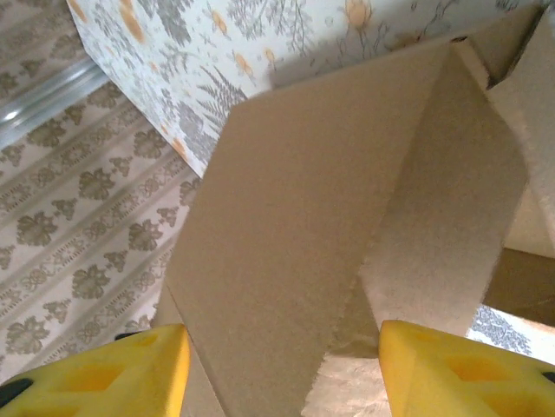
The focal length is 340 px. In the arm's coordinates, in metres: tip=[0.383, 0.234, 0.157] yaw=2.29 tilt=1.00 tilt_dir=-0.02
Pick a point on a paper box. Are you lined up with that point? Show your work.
Paper box: at (388, 162)
Going straight down, the gripper lands at: (315, 305)
Offset right in the image ≈ -0.012 m, ignoring height (the point only appears right of the landing spot because of the viewpoint)
Offset up in the image ≈ 0.017 m
Image right, in the arm's axes = (cos(yaw), sin(yaw)) = (cos(2.29), sin(2.29)) = (-0.659, 0.752)
Image up, in the arm's axes = (-sin(yaw), cos(yaw)) = (-0.752, -0.659)
Move = offset right × image right + offset up × image up = -0.012 × (-0.659, 0.752) + 0.017 × (-0.752, -0.659) = (-0.005, -0.020) m
Target = tip + move = (0.383, 0.234) + (-0.005, -0.020) = (0.378, 0.214) m
Distance to move = √((-0.005)² + (-0.020)²) = 0.021 m
Lined up (within 0.02 m)? 0.021 ≥ 0.02, so no
